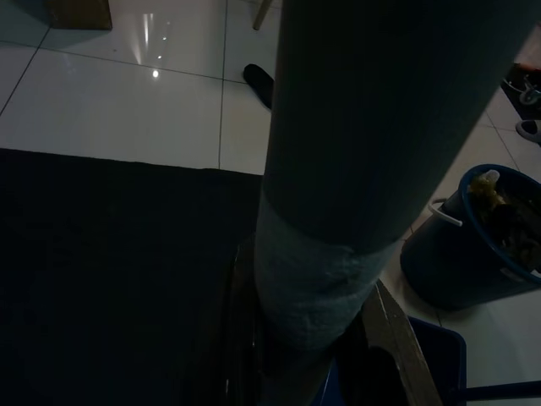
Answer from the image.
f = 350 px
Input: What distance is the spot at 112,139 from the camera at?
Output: roughly 814 millimetres
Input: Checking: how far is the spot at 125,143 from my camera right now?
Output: roughly 819 millimetres
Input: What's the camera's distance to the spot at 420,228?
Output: roughly 839 millimetres
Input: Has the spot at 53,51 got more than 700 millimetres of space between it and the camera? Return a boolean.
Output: true
